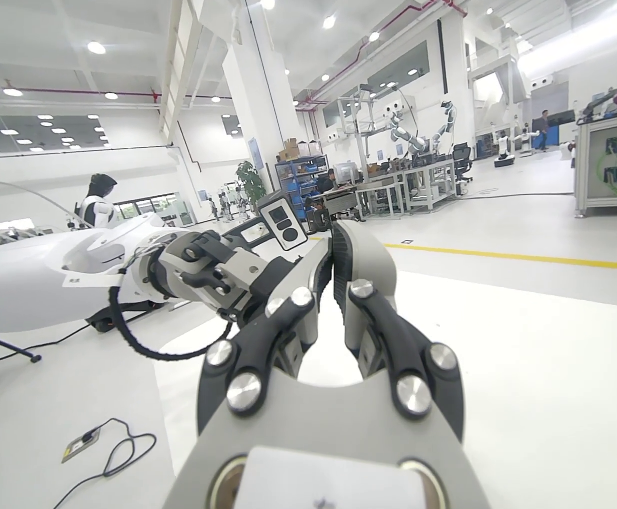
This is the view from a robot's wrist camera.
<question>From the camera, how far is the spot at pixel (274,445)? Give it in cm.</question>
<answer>Around 5.7 cm.</answer>
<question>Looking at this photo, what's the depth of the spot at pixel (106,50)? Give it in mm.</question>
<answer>Approximately 4763 mm.</answer>
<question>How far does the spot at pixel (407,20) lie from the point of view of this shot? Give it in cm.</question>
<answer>Roughly 474.3 cm.</answer>
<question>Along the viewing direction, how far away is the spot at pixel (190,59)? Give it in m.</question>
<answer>Close to 4.737 m.</answer>
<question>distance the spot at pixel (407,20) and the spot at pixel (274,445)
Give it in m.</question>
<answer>Approximately 7.844 m.</answer>
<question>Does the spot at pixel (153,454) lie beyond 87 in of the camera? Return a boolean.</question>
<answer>False</answer>
